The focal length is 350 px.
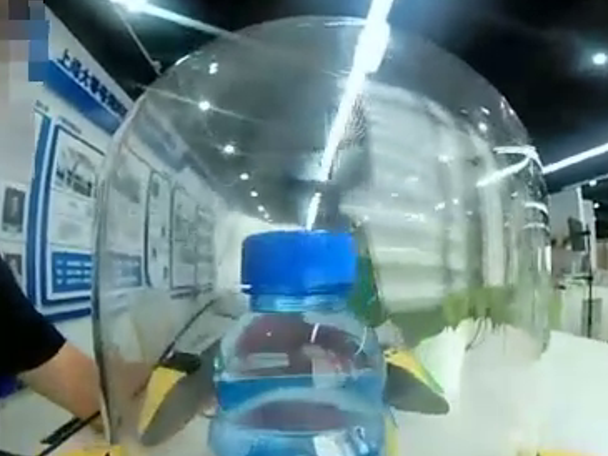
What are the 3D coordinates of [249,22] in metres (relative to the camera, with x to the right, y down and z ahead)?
(-0.457, -1.685, 2.487)

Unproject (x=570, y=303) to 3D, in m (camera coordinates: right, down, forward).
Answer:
(3.009, 0.738, 3.088)

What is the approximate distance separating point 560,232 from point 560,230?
0.90 inches

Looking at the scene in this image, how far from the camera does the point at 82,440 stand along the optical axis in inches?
12.69

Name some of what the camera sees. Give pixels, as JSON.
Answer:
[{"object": "clear glass dome cover", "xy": [328, 308]}]

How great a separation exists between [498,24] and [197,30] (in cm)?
236.5

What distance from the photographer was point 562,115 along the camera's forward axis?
2878mm

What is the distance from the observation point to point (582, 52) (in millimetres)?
1973

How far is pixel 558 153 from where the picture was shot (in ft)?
11.67

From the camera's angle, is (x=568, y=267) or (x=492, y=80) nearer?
(x=492, y=80)

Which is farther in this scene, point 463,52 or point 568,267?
point 568,267

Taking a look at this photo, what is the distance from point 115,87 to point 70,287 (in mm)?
1703

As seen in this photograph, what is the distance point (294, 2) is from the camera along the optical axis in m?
2.25

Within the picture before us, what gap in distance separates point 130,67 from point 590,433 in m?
3.54

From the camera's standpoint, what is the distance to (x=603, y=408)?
33.6 cm

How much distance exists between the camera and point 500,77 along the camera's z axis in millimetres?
2710

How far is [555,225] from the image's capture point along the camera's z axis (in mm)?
3688

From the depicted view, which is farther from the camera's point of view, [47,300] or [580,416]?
[47,300]
